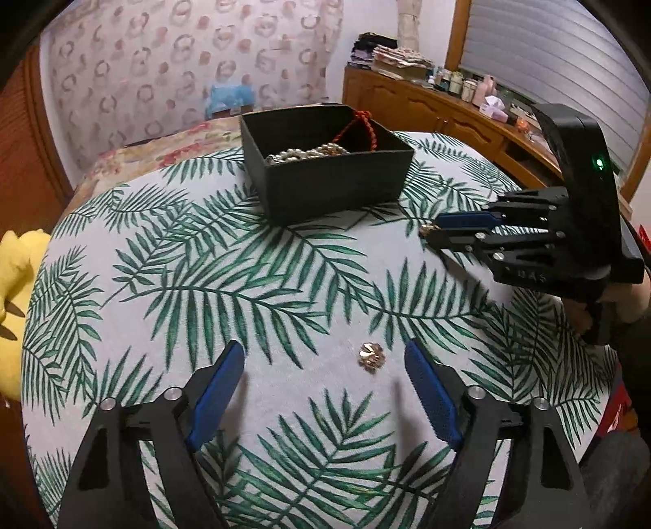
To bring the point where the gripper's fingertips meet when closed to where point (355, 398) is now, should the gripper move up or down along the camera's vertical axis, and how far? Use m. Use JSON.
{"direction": "down", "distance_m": 0.031}

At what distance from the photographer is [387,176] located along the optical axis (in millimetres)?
197

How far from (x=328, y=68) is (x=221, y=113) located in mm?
984

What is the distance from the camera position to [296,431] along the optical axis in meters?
0.112

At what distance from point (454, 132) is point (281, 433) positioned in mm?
1497

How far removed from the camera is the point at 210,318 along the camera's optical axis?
0.145m

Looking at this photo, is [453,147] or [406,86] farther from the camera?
[406,86]

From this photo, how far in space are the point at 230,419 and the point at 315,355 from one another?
61 mm

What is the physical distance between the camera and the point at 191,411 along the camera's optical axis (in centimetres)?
6.5

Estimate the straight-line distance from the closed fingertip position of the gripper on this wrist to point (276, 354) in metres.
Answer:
0.030

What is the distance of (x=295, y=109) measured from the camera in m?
0.227

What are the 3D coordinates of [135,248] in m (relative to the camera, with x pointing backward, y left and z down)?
(-0.171, 0.165, -0.025)

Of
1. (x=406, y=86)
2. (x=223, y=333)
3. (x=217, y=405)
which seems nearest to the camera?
(x=217, y=405)

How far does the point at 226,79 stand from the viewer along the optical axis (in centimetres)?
133.7

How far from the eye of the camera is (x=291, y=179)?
16.2 centimetres

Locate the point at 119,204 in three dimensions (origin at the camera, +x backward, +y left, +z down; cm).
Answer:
(-20.6, 23.6, -8.4)

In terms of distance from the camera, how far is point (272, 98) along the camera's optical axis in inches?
62.93

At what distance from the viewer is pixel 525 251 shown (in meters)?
0.119

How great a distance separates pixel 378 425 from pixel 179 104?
6.987 ft

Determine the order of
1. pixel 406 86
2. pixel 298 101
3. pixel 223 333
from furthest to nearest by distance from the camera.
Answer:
pixel 298 101, pixel 406 86, pixel 223 333

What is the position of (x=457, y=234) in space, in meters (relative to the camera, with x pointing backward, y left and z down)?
(-0.172, -0.101, -0.033)

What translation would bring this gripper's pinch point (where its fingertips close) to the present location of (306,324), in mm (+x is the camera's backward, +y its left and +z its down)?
(-18, 11, -6)

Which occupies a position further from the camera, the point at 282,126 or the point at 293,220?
the point at 282,126

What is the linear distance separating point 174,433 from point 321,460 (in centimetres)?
8.2

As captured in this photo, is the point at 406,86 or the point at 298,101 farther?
the point at 298,101

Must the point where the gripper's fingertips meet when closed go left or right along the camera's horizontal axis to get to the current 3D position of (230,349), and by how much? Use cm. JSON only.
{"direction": "left", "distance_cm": 4.3}

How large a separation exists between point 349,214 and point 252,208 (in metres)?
0.085
